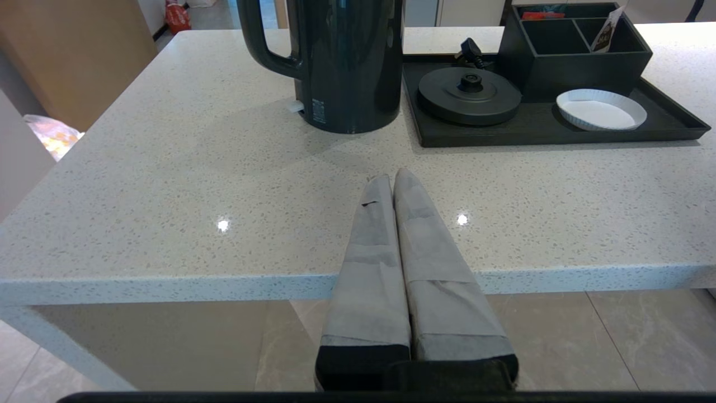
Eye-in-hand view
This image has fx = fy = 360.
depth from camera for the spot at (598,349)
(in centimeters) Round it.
Maybe 110 cm.
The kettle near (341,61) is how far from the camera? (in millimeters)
It's 365 mm away.
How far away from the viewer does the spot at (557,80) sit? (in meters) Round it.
Maybe 0.48 m.
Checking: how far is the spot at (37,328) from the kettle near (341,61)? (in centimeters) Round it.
Looks like 41 cm.
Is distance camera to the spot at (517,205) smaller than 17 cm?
No
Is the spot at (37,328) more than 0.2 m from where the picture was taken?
Yes
